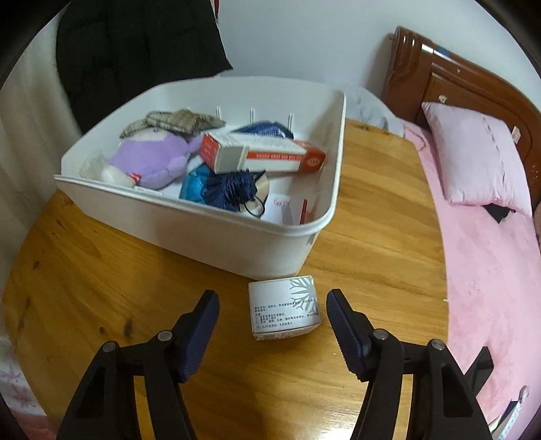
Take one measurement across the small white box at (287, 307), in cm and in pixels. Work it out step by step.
Physical size ≈ 4.1 cm
Edges: (249, 312), (318, 304)
Size in pixels = sqrt((318 - 249)^2 + (312 - 304)^2) = 69 px
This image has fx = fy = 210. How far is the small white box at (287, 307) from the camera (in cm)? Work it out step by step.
Distance from the camera = focal length * physical size / size in pixels = 210 * 4.1 / 69 = 12.5 cm
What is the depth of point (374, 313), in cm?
14.9
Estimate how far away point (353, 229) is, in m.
0.196
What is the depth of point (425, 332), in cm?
13.4
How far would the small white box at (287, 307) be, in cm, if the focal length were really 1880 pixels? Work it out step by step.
Distance from the camera = focal length * physical size / size in pixels = 1880 * 4.1 / 69 = 111.7 cm
